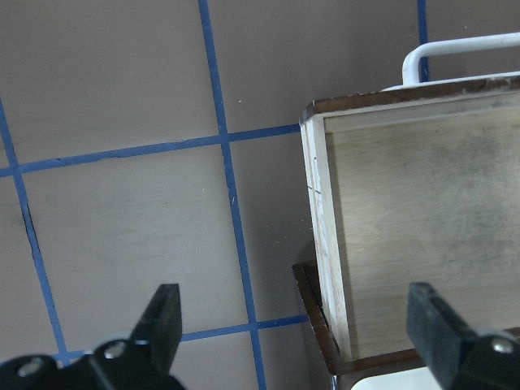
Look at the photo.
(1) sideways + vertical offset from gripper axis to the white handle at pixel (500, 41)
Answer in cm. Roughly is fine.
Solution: 17 centimetres to the right; 13 centimetres up.
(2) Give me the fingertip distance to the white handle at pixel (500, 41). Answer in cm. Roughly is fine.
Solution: 27 centimetres.
